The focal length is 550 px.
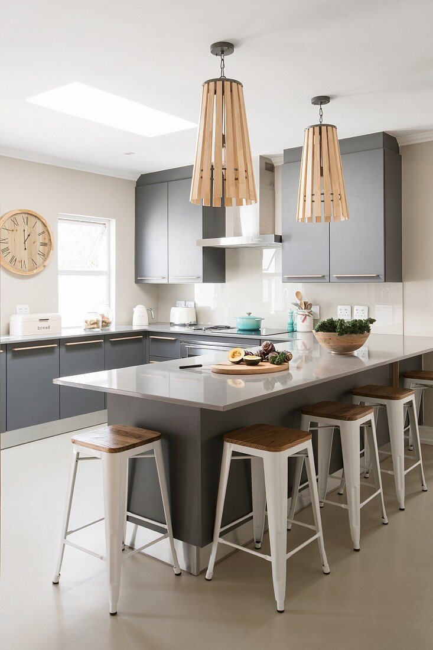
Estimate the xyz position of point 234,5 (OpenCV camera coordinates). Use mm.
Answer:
(78, -1410, 2430)

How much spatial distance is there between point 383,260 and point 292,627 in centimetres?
297

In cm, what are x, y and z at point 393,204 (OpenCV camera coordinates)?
(145, -98, 450)

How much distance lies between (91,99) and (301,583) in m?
3.35

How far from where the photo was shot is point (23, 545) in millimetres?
2832

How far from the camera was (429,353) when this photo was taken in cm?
460

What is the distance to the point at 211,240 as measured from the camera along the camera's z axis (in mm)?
5320

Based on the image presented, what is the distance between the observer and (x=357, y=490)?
109 inches

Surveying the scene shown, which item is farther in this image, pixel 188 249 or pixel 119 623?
pixel 188 249

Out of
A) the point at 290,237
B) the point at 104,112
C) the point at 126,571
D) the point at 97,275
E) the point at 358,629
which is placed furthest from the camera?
the point at 97,275

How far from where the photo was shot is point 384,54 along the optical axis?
9.59 feet

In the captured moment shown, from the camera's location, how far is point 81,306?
5801mm

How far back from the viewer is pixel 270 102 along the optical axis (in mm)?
3666

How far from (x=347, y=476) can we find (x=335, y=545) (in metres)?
0.37

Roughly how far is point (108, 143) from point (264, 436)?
3.27 m

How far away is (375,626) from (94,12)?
2841mm

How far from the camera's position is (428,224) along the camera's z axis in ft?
14.9

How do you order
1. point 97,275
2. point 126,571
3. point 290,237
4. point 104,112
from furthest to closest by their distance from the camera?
point 97,275 > point 290,237 > point 104,112 > point 126,571

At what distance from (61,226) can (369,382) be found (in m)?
3.38

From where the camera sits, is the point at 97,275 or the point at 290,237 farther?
the point at 97,275

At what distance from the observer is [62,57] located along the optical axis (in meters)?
2.94

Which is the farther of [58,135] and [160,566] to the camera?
[58,135]

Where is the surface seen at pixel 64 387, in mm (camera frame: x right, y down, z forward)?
(-1322, 543, 4793)
